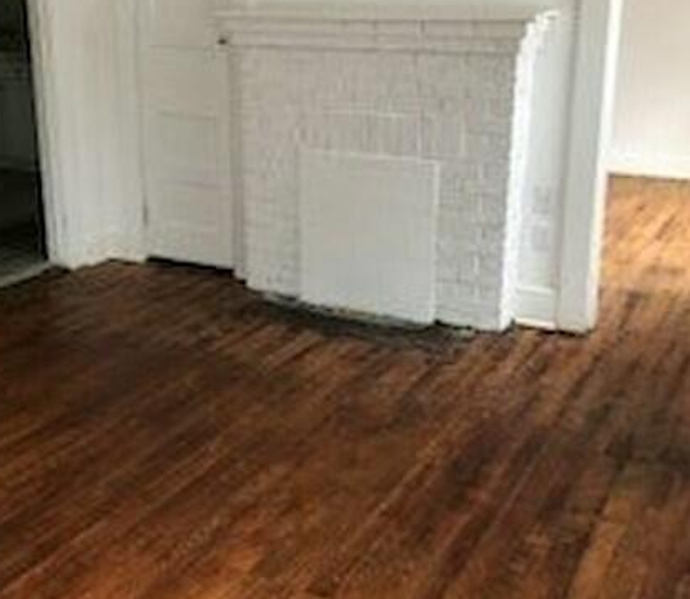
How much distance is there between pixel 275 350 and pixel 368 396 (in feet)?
1.96

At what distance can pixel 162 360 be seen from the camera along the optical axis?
12.4 ft

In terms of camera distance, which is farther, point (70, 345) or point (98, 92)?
point (98, 92)

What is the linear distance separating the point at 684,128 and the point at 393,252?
12.7 feet

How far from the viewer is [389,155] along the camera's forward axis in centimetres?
404

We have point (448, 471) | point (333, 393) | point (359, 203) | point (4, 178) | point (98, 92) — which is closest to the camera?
point (448, 471)

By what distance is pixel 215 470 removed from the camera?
9.58ft

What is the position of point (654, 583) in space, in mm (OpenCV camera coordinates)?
(780, 716, 2422)

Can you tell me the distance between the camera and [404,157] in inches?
158

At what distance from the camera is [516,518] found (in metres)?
2.69

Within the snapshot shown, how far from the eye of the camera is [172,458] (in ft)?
9.81

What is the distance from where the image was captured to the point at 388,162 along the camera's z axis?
4.04 m

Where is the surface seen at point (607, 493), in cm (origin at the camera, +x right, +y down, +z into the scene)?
(78, 58, 284)

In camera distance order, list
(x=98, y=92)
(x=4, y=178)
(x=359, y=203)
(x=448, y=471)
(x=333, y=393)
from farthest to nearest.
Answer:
(x=4, y=178)
(x=98, y=92)
(x=359, y=203)
(x=333, y=393)
(x=448, y=471)

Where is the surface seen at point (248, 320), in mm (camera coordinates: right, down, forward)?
(-443, 95, 4238)

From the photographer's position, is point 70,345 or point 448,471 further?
point 70,345

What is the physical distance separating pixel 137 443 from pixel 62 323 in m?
1.29

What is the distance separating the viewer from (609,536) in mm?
2616

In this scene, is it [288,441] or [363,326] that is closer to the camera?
[288,441]

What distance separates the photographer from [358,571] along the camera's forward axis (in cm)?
243

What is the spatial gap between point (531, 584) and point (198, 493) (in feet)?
3.28

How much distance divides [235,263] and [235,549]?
249cm

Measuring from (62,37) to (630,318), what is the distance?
3.12m
